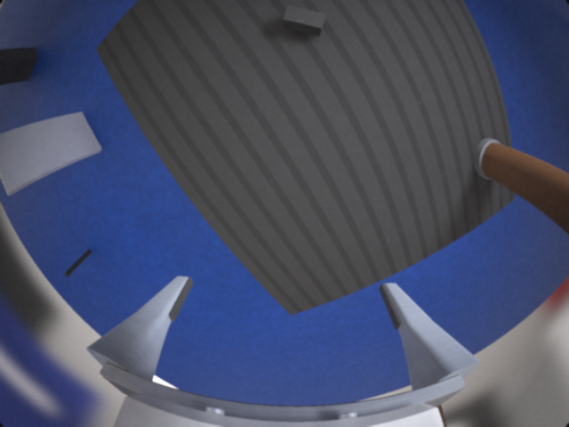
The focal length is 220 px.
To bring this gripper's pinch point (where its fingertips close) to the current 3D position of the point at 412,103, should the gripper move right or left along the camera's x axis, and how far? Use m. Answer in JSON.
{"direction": "right", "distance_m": 0.225}

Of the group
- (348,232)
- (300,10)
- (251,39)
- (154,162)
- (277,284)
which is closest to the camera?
(300,10)

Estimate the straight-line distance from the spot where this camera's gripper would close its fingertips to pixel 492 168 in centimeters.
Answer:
46.2

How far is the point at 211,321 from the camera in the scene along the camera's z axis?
5.511 ft

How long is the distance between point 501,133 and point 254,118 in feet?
1.778

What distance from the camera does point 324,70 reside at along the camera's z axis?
29.8 centimetres

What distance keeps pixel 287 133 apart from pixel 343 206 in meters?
0.170

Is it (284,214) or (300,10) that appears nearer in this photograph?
(300,10)

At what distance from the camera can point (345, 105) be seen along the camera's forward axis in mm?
322

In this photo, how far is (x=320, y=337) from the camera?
169.2 centimetres

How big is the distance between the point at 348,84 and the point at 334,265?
36.4cm

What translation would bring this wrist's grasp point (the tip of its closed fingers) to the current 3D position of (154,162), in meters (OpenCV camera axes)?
(-0.732, -0.323, 0.960)

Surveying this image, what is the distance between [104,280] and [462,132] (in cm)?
267.5

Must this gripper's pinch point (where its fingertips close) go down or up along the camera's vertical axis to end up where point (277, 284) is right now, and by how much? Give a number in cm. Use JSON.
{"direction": "down", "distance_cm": 13.3}

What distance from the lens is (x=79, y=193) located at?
3.883 feet

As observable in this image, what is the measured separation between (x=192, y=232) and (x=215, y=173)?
98.7 centimetres

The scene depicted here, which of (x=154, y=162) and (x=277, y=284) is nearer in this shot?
(x=277, y=284)

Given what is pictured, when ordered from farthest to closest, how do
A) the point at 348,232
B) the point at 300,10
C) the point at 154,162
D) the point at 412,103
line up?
the point at 154,162
the point at 348,232
the point at 412,103
the point at 300,10

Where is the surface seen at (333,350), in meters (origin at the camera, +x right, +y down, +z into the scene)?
(0.476, 1.317, 1.800)

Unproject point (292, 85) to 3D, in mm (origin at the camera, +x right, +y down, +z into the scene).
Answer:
(14, -206, 313)

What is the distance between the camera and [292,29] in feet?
0.868

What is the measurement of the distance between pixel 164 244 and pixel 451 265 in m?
2.058

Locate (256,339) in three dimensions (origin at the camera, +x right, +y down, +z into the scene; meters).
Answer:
(-0.254, 1.142, 1.758)

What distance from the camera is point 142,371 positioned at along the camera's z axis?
52 mm

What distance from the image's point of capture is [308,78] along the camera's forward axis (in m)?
0.306

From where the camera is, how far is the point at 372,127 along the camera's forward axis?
1.097ft
